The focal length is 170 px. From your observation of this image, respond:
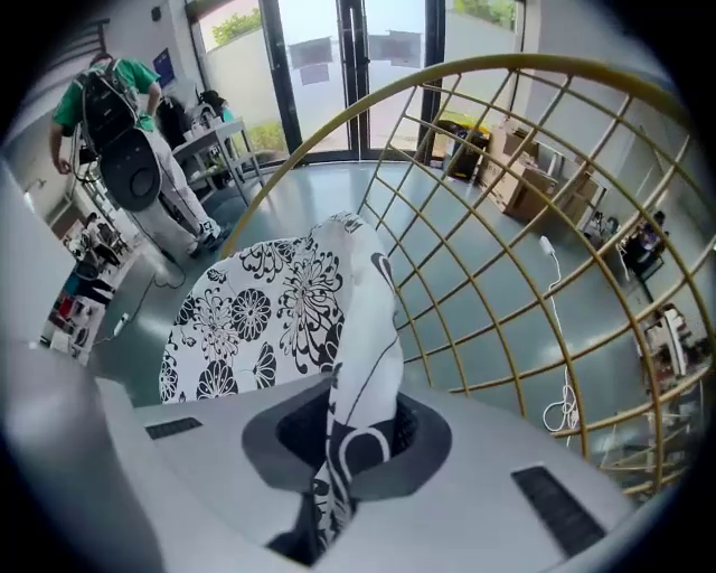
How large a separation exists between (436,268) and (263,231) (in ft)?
3.907

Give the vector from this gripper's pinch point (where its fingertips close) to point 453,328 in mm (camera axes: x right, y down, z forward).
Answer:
(445, 114, 563)

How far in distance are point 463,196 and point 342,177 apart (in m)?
1.208

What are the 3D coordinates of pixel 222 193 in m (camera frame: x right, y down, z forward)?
(-1.412, -1.047, 1.400)

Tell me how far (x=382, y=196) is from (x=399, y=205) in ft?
0.632

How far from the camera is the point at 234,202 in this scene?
148.0cm

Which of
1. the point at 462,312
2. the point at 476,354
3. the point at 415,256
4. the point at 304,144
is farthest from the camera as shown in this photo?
the point at 415,256

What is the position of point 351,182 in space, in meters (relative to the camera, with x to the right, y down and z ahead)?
(-0.016, -1.033, 1.469)

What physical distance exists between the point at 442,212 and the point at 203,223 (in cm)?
173.1

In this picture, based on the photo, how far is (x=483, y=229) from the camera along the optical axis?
3.440ft

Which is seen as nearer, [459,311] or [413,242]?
[459,311]

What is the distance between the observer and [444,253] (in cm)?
92.6

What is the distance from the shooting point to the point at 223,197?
1.317m

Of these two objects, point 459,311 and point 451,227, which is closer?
point 459,311

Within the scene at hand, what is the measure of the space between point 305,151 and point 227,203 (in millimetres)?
1997

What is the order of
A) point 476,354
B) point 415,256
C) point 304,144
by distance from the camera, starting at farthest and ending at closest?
point 415,256 → point 476,354 → point 304,144

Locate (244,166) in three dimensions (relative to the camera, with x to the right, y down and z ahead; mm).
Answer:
(-1555, -1773, 1845)

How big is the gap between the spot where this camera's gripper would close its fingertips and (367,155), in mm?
2347

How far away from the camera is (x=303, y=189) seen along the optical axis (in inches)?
57.29

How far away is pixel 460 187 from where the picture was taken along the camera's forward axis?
1.415 metres

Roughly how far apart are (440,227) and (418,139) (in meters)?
1.393

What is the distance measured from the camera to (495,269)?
2.782 ft

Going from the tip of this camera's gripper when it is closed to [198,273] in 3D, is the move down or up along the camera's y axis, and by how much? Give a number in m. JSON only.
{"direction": "up", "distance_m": 0.171}

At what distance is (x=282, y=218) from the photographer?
1.191 meters

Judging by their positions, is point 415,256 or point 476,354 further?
point 415,256

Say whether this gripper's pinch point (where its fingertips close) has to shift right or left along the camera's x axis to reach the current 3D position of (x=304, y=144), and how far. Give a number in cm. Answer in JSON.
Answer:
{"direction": "left", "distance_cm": 5.8}

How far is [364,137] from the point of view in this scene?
1.552 m
